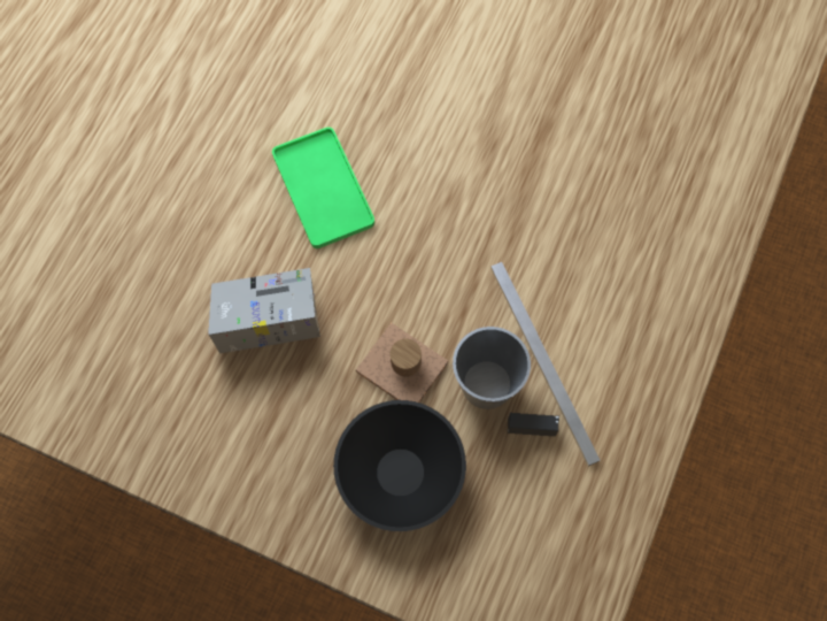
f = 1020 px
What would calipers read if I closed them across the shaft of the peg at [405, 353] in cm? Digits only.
3.4
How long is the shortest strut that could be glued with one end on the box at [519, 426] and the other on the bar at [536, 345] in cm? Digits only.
1.0
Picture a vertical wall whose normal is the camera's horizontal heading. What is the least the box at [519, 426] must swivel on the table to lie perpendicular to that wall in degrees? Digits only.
85
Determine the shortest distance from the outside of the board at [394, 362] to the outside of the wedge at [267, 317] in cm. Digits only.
5.8
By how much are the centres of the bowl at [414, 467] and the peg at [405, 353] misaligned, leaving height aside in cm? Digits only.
12.4
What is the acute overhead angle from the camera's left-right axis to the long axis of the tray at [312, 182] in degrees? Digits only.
67
